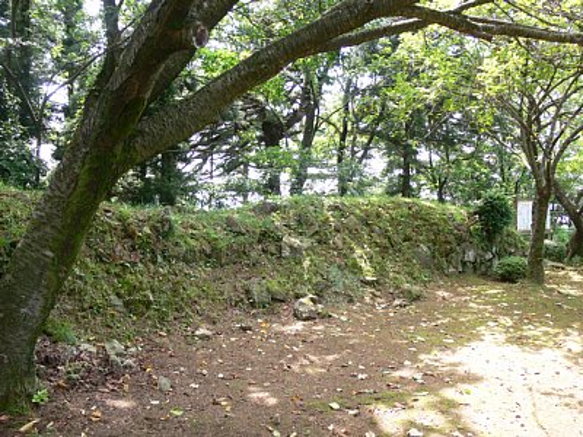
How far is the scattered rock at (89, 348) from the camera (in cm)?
580.0
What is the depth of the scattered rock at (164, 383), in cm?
485.0
